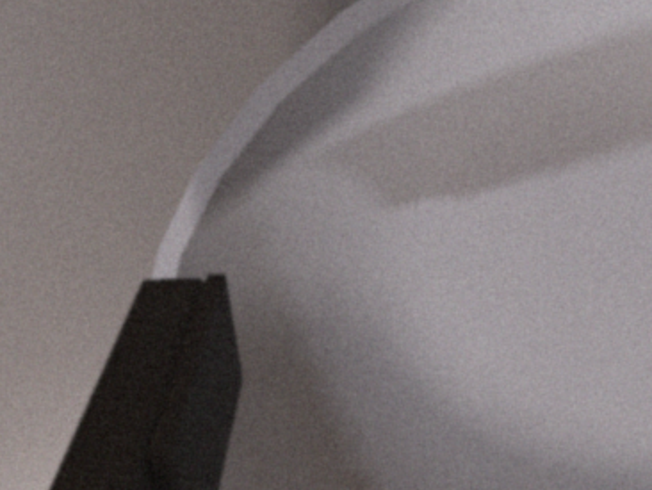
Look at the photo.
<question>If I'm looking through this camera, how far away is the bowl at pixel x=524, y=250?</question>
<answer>about 13.4 centimetres</answer>
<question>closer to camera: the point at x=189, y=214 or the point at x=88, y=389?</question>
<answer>the point at x=189, y=214</answer>
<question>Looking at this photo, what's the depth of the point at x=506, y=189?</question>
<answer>about 12.8 centimetres</answer>
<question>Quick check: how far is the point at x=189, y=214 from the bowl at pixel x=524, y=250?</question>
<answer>about 5.8 centimetres</answer>
